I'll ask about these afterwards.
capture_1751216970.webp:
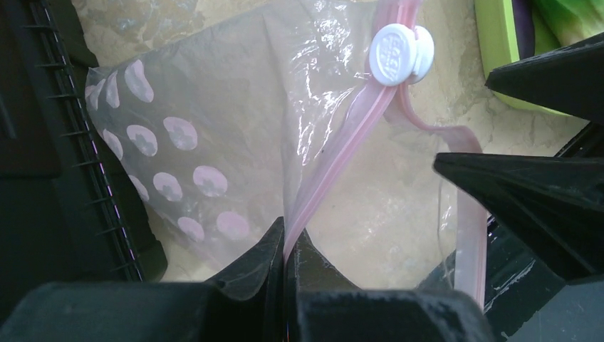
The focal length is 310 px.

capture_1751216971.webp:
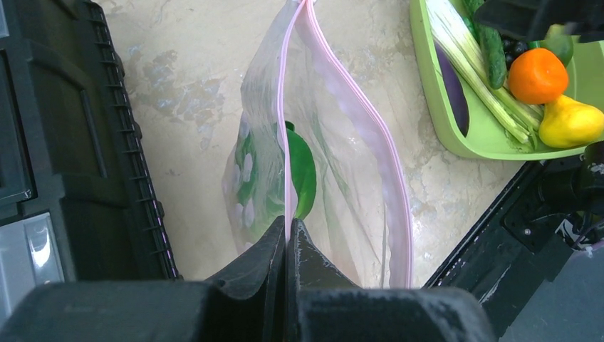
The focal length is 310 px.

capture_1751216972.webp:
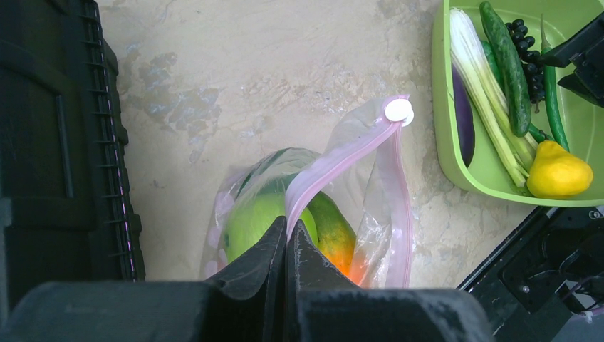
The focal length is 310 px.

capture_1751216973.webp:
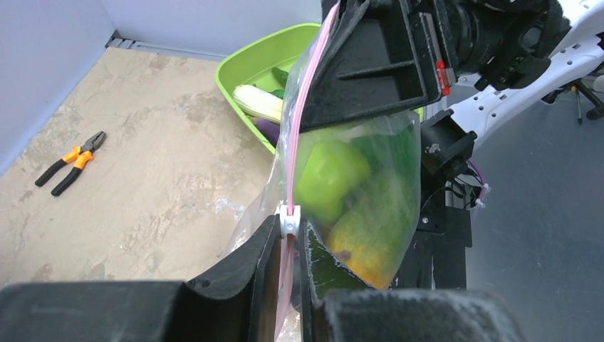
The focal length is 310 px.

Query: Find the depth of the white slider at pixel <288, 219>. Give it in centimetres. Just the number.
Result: 13.8
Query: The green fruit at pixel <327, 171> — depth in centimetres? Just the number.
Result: 18.2
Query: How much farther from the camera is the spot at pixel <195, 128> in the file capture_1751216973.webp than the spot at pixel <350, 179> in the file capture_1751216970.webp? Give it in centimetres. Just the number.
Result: 24.9
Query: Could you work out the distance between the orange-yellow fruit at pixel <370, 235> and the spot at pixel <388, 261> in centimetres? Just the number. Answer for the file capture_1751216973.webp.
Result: 3.4
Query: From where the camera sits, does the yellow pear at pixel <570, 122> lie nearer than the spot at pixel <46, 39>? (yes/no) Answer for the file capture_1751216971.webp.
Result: No.
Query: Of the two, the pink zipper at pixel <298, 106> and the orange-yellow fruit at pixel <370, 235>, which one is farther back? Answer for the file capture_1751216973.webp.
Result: orange-yellow fruit
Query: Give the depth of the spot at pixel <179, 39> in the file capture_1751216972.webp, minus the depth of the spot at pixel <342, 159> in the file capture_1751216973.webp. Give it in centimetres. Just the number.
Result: 26.9
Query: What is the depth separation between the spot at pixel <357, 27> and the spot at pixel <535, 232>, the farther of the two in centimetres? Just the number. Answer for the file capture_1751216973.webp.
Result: 32.6
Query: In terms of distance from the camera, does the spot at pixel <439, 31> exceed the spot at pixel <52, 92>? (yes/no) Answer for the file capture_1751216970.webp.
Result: Yes.
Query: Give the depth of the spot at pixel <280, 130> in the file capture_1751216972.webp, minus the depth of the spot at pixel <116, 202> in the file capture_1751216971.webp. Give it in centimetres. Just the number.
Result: 16.6
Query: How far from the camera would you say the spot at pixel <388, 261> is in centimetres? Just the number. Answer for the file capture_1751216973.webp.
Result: 22.2
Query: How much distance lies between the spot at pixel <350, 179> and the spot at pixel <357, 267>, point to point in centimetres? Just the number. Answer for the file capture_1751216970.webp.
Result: 10.7
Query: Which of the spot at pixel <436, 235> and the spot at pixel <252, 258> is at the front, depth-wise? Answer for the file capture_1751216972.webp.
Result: spot at pixel <252, 258>
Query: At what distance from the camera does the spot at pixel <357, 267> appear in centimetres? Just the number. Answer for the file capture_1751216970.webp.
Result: 37.1
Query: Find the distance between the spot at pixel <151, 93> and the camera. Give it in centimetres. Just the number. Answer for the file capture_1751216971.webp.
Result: 46.0
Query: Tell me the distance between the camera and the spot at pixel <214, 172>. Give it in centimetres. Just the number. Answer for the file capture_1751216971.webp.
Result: 44.6
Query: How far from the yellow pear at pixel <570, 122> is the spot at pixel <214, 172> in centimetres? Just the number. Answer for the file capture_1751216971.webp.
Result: 51.5
